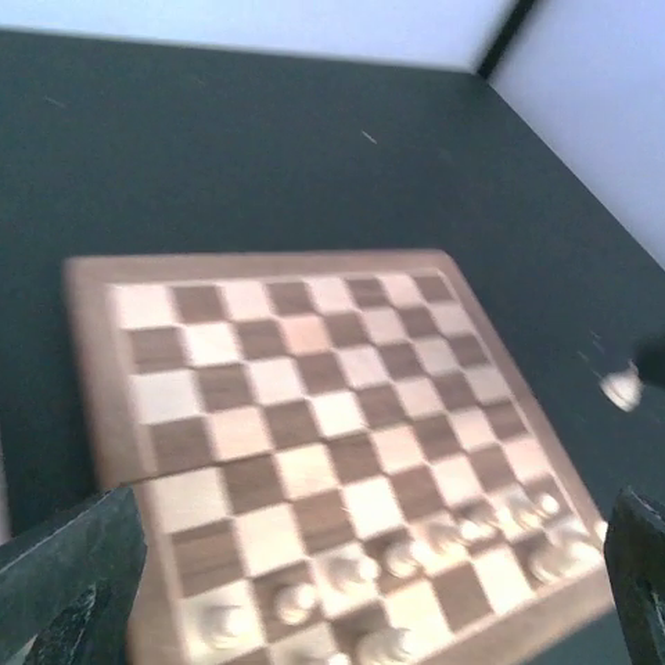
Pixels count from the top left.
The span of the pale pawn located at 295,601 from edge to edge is 2 centimeters.
